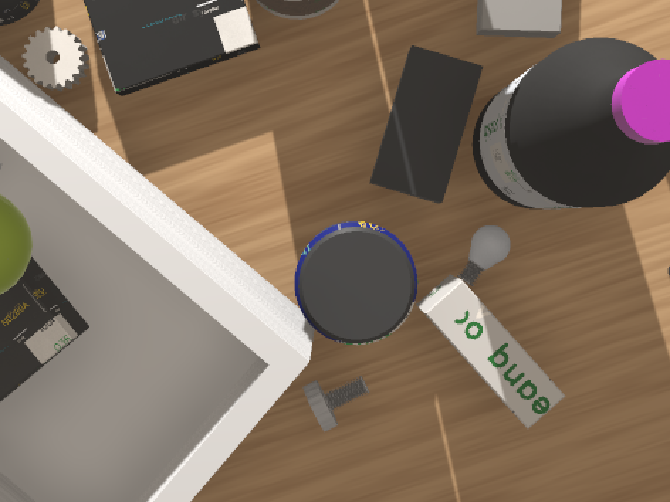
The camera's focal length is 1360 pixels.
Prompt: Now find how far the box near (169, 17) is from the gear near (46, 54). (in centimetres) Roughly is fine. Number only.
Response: 7

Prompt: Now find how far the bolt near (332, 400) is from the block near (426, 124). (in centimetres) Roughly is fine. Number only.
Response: 17

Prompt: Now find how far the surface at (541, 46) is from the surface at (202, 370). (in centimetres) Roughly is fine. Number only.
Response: 27

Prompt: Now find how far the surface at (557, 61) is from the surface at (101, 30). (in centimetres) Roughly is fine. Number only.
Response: 29

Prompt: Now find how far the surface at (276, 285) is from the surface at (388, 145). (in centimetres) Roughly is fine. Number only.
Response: 11

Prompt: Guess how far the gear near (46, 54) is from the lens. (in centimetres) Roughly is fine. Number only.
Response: 78

